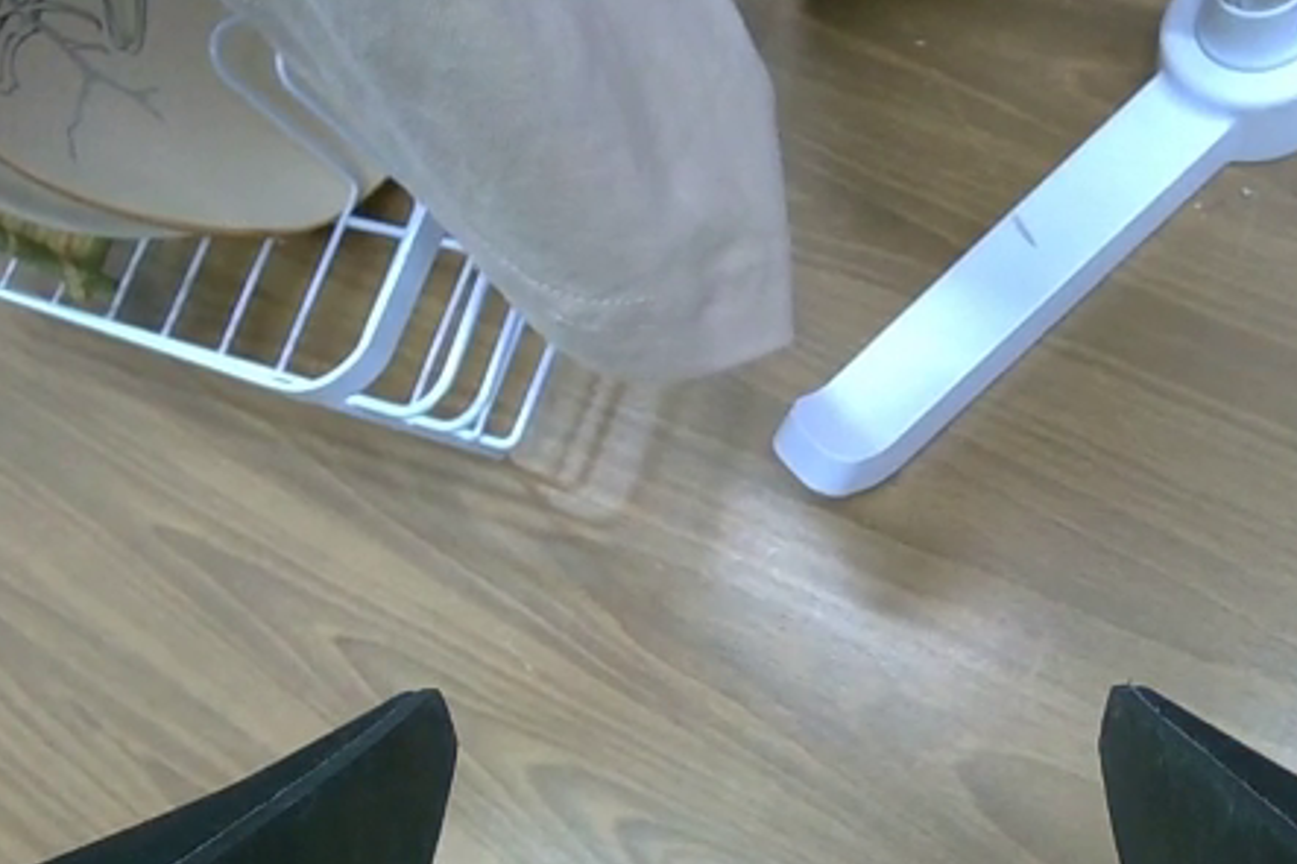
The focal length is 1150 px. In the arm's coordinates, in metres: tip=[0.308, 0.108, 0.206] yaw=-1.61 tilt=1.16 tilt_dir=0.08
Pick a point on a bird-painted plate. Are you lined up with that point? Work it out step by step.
Bird-painted plate: at (36, 1)
Spot straight below the gripper: (977, 806)
Error right in the image ≈ -0.240 m
Error up in the image ≈ 0.225 m
Image right, in the arm's axes = (cos(yaw), sin(yaw)) = (cos(-1.61), sin(-1.61)) = (-0.039, -0.999)
Image up, in the arm's axes = (-sin(yaw), cos(yaw)) = (0.999, -0.039)
Move = error right × image right + error up × image up = -0.240 × (-0.039, -0.999) + 0.225 × (0.999, -0.039) = (0.234, 0.231) m
Goal = tip + move = (0.308, 0.108) + (0.234, 0.231) = (0.542, 0.339) m
Distance to move = √(0.234² + 0.231²) = 0.329 m
Lined up (within 0.02 m)? 0.329 ≥ 0.02, so no
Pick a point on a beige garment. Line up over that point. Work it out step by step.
Beige garment: at (525, 33)
Spot straight below the gripper: (977, 806)
Error right in the image ≈ -0.034 m
Error up in the image ≈ 0.102 m
Image right, in the arm's axes = (cos(yaw), sin(yaw)) = (cos(-1.61), sin(-1.61)) = (-0.039, -0.999)
Image up, in the arm's axes = (-sin(yaw), cos(yaw)) = (0.999, -0.039)
Move = error right × image right + error up × image up = -0.034 × (-0.039, -0.999) + 0.102 × (0.999, -0.039) = (0.103, 0.030) m
Goal = tip + move = (0.308, 0.108) + (0.103, 0.030) = (0.411, 0.138) m
Distance to move = √(0.103² + 0.030²) = 0.107 m
Lined up already (within 0.02 m)? 0.107 ≥ 0.02, so no
